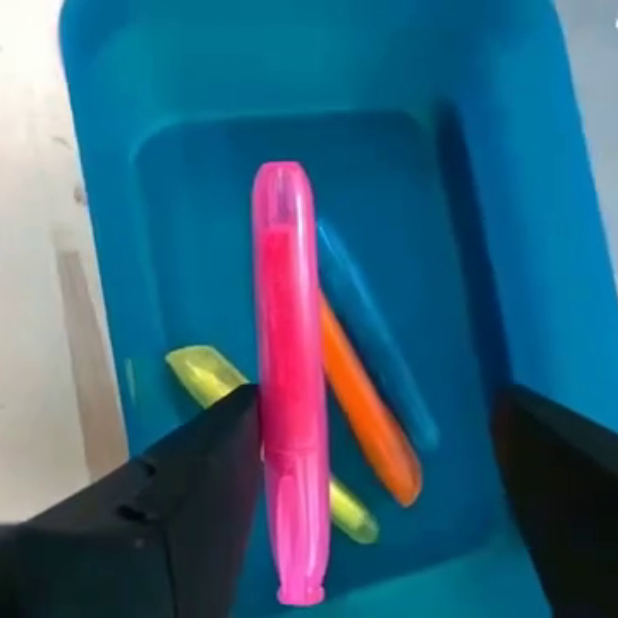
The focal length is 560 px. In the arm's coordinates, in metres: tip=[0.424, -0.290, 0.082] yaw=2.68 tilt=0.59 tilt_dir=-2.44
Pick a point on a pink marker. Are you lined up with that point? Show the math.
Pink marker: at (284, 378)
Going straight down, the gripper lands at: (298, 406)
Error right in the image: about -0.019 m
Error up in the image: about 0.005 m
Image right, in the arm's axes = (cos(yaw), sin(yaw)) = (cos(2.68), sin(2.68)) = (-0.895, 0.445)
Image up, in the arm's axes = (-sin(yaw), cos(yaw)) = (-0.445, -0.895)
Move = error right * image right + error up * image up = -0.019 * (-0.895, 0.445) + 0.005 * (-0.445, -0.895) = (0.015, -0.013) m
Goal = tip + move = (0.424, -0.290) + (0.015, -0.013) = (0.439, -0.303) m
Length of the move = sqrt(0.015^2 + (-0.013)^2) = 0.01985 m
Lined up (within 0.02 m)? 0.01985 < 0.02, so yes
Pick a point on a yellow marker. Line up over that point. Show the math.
Yellow marker: at (212, 381)
Going straight down, the gripper lands at: (298, 406)
Error right in the image: about -0.030 m
Error up in the image: about 0.008 m
Image right, in the arm's axes = (cos(yaw), sin(yaw)) = (cos(2.68), sin(2.68)) = (-0.895, 0.445)
Image up, in the arm's axes = (-sin(yaw), cos(yaw)) = (-0.445, -0.895)
Move = error right * image right + error up * image up = -0.030 * (-0.895, 0.445) + 0.008 * (-0.445, -0.895) = (0.023, -0.021) m
Goal = tip + move = (0.424, -0.290) + (0.023, -0.021) = (0.447, -0.311) m
Length of the move = sqrt(0.023^2 + (-0.021)^2) = 0.031 m
Lined up before moving (within 0.02 m)? 0.031 >= 0.02, so no
